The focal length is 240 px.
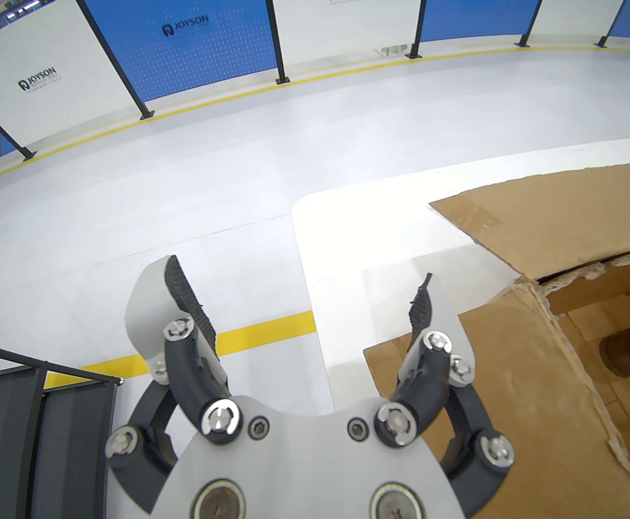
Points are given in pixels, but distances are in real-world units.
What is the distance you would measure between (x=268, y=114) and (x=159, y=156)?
0.94 metres

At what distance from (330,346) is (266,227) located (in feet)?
3.52

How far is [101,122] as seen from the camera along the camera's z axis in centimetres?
221.3

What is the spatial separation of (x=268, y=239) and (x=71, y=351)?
1072 millimetres

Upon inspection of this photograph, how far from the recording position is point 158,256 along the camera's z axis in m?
1.27

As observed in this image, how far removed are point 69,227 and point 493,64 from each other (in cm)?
386.8

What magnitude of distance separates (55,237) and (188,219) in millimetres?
959

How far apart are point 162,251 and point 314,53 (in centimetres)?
227.4

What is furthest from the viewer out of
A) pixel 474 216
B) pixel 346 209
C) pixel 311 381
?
pixel 311 381

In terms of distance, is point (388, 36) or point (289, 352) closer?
point (289, 352)

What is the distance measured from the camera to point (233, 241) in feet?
4.15

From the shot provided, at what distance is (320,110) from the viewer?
188.4 cm

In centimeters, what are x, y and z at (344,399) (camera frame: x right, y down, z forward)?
(4.4, 15.1, 25.6)

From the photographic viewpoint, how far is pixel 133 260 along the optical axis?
127.2cm

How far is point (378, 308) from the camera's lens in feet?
1.02

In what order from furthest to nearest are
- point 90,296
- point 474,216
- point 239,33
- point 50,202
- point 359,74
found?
1. point 359,74
2. point 239,33
3. point 50,202
4. point 90,296
5. point 474,216

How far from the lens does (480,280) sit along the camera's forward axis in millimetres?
320

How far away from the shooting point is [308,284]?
338 millimetres

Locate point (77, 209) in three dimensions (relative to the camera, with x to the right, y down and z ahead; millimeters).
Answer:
(-1608, -378, 1576)

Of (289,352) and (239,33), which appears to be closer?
(289,352)

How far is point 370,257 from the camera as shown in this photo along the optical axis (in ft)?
1.16

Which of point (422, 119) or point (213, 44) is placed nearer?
point (422, 119)

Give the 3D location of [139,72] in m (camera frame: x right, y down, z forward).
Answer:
(-1.489, -1.722, 1.974)
